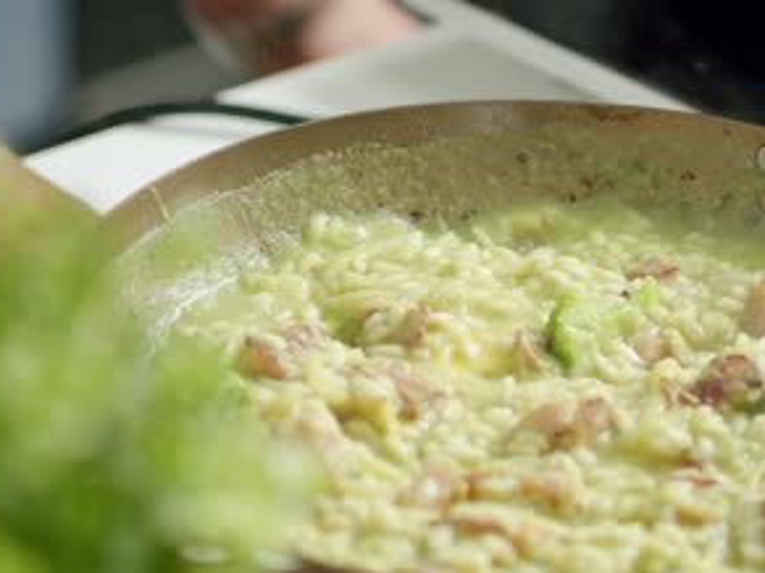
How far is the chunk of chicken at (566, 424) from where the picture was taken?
The depth is 33.6 inches.

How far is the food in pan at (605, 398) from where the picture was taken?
The depth is 34.4 inches.

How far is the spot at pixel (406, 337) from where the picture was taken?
The depth is 35.8 inches.

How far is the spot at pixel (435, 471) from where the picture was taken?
The depth is 32.8 inches.

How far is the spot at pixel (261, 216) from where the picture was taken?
The depth is 38.6 inches.

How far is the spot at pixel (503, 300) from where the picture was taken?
The depth is 37.0 inches.

